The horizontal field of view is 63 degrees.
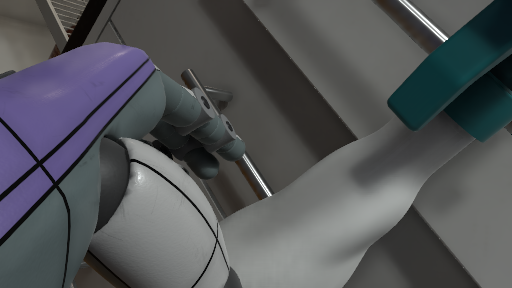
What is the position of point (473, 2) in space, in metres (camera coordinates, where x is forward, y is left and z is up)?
(0.218, -0.114, 0.074)

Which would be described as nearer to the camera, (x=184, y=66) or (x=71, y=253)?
(x=71, y=253)

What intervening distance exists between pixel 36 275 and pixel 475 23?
0.123m

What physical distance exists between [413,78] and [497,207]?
0.121 metres

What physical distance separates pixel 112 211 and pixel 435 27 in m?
0.166

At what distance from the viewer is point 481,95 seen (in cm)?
14.2

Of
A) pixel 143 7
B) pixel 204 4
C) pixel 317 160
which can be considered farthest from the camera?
pixel 143 7

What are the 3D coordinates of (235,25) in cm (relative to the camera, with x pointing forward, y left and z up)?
(36.2, 1.8, 10.3)

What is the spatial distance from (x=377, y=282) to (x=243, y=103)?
174 mm

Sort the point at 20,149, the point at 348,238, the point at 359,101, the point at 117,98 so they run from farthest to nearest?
the point at 359,101 > the point at 348,238 > the point at 117,98 > the point at 20,149

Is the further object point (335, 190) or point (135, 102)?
point (335, 190)

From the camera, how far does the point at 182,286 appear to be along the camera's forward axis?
96mm

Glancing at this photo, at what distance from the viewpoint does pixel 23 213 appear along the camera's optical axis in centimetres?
6.1

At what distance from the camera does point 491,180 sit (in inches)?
8.27

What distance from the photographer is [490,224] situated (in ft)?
0.688

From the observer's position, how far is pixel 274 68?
0.335m

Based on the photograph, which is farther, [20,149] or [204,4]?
[204,4]

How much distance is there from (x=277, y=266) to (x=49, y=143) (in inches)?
4.48

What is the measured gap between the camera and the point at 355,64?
0.257m

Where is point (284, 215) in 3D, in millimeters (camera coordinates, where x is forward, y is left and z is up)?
(168, -12, -29)

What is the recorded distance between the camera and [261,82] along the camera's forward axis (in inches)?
13.50

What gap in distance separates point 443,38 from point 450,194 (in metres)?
0.085

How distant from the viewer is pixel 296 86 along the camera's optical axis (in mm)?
322
